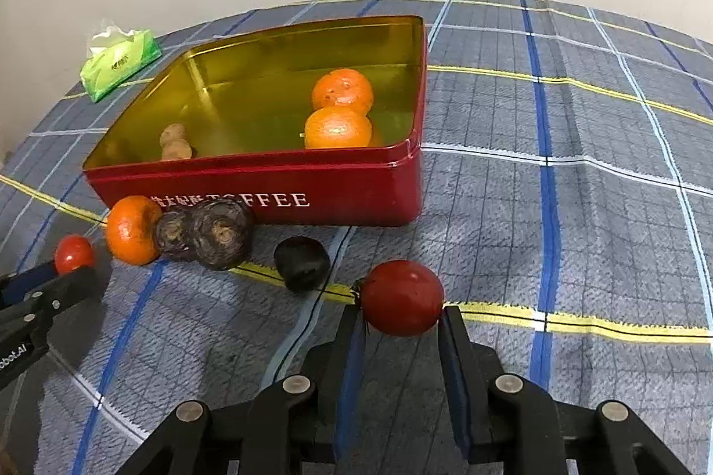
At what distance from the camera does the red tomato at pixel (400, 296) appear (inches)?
4.4 in

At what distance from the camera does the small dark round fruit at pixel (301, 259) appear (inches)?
6.0 in

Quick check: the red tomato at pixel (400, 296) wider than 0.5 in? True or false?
true

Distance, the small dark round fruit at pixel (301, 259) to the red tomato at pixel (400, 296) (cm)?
6.1 cm

